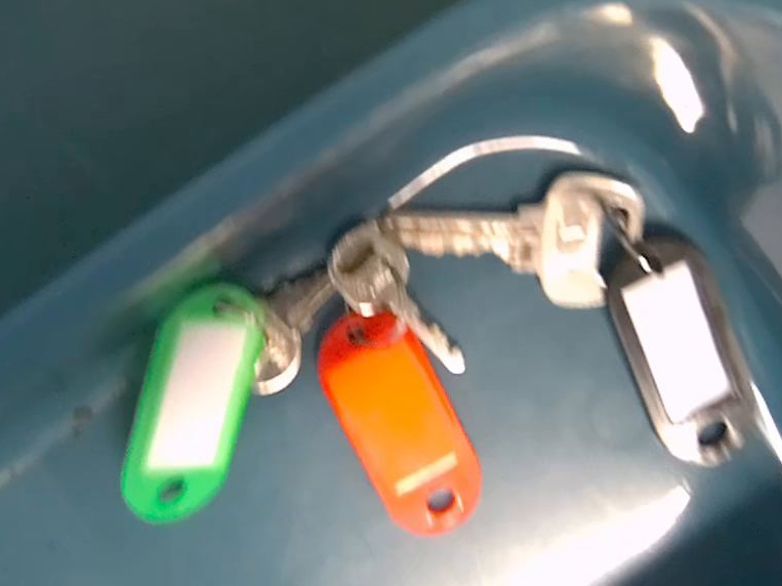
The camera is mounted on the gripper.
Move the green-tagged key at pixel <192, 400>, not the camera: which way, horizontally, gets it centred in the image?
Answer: right
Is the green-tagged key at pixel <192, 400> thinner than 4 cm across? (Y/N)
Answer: Y.
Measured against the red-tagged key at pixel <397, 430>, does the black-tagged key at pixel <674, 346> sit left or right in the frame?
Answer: right
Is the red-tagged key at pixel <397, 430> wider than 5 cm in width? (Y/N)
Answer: N.
